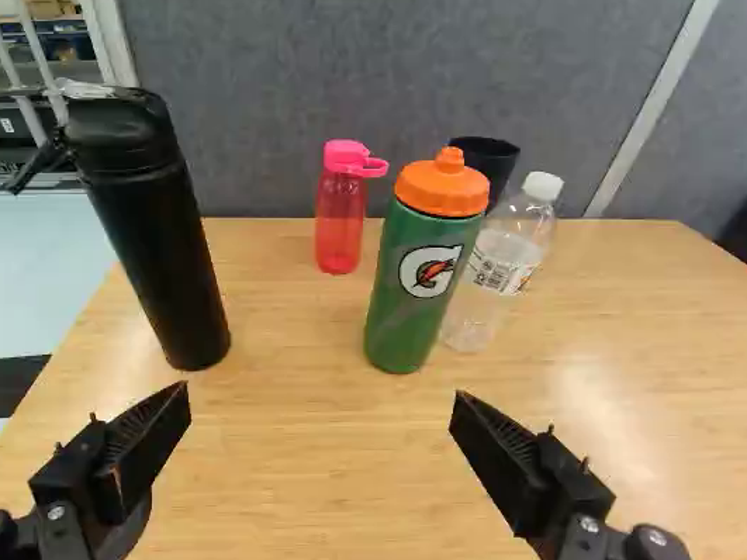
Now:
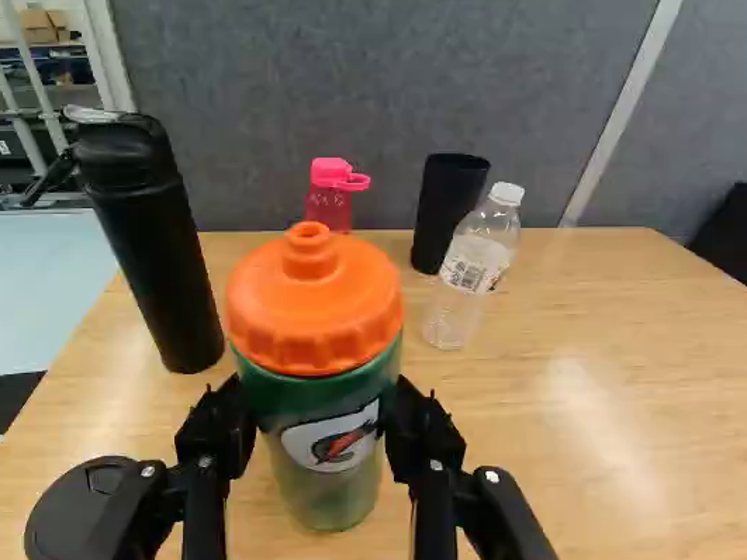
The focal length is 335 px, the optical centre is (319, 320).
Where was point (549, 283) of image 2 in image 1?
[573, 280]
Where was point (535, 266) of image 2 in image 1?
[558, 261]
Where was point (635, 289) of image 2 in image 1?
[663, 288]
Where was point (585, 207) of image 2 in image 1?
[612, 198]
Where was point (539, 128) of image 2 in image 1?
[568, 112]
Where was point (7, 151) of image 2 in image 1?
[11, 129]
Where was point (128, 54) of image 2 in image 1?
[130, 24]
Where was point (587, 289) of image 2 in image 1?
[613, 287]
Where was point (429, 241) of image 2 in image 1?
hidden
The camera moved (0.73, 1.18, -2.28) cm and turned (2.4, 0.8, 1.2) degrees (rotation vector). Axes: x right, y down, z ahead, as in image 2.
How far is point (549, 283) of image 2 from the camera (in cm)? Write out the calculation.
Same point in image 1: (573, 280)
Lens distortion: small
Corrected for the turn = (573, 280) rotated by (-2.4, -0.8, -1.2) degrees = (564, 289)
Disparity in x = 564 − 549 = 15 px
Pixels from centre = 564 − 319 = 245 px
Depth = (focal length × move right − pixels from centre × move ahead) / disparity = (335 × 0.73 − 245 × (-2.28)) / 15 = (244.55 − (-558.6)) / 15 = 803.15 / 15 = 53.5 cm
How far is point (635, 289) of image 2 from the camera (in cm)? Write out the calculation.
Same point in image 1: (663, 288)
Lens distortion: too large to triangulate
Estimated depth ≈ 52.7 cm
